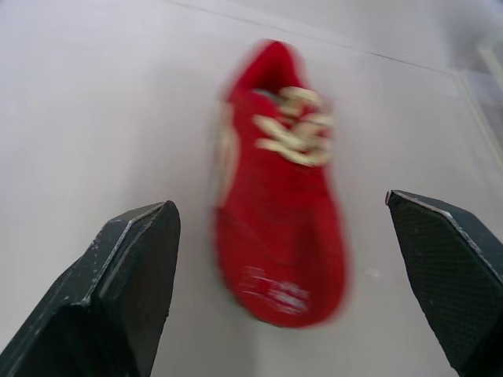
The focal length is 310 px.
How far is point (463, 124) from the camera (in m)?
0.283
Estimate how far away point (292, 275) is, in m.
0.151
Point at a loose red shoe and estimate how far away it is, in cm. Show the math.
Pixel: (279, 204)
Edge pixels: (213, 191), (327, 179)
Size in the image = √((327 - 213)² + (191 - 179)²) = 115 px
Actual size ≈ 6.2 cm
Distance from the camera = focal length × actual size / size in the image = 310 × 6.2 / 115 = 16.7 cm
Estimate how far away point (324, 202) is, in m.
0.160
